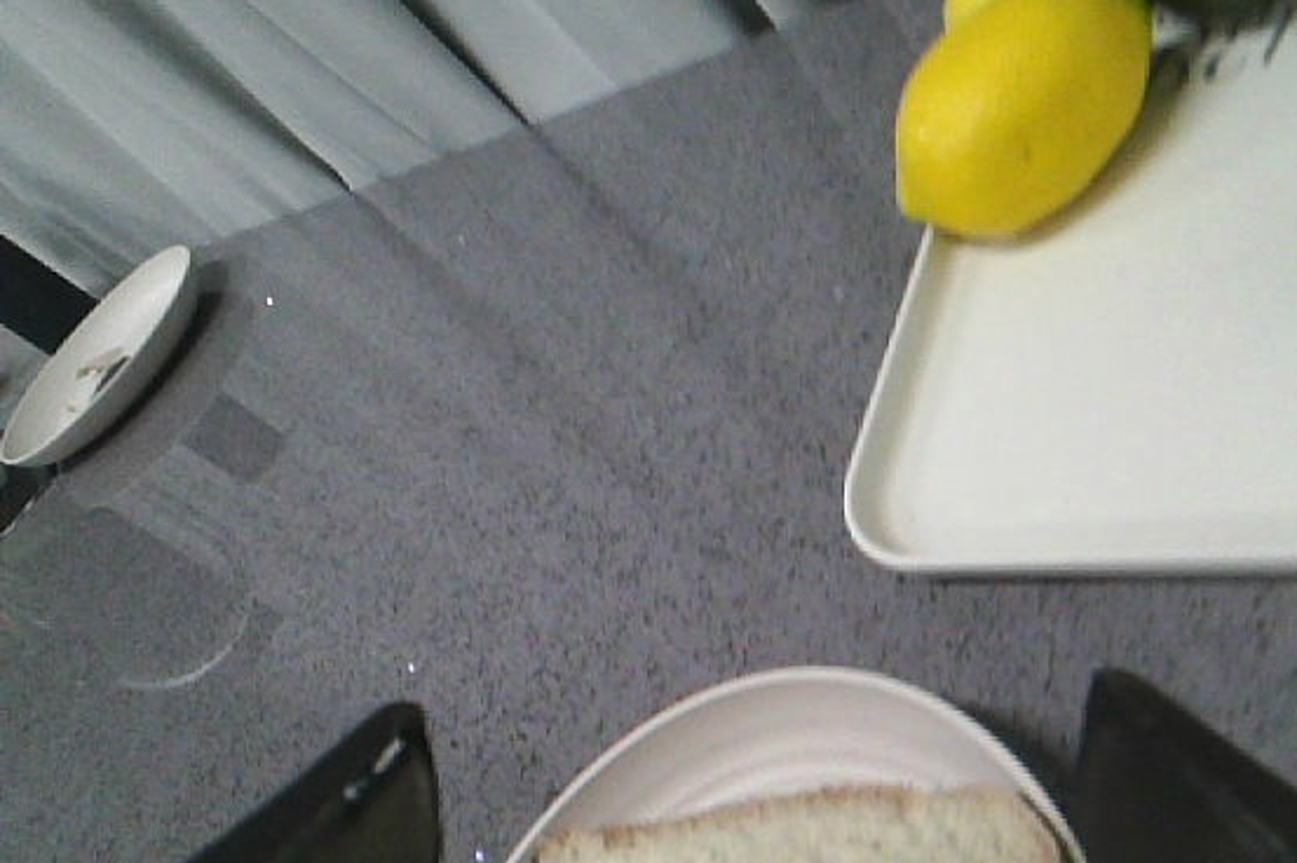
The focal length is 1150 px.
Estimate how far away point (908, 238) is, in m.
0.430
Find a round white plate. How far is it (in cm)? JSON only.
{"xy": [106, 362], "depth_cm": 95.3}
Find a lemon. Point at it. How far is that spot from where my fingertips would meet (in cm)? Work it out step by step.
Where the fingertips would meet: pixel (773, 775), depth ≈ 11.7 cm
Lemon: pixel (1023, 97), depth ≈ 35.0 cm
Ahead = object depth - fingertip depth = 35.0 - 11.7 = 23.3 cm
Right of the fingertips ≈ 8.2 cm
Down from the fingertips ≈ -14.1 cm
Distance = sqrt(ahead^2 + right^2 + down^2) = sqrt(23.3^2 + 8.2^2 + (-14.1)^2) = 28.4 cm
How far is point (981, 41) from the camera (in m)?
0.354
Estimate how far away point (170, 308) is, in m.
0.892
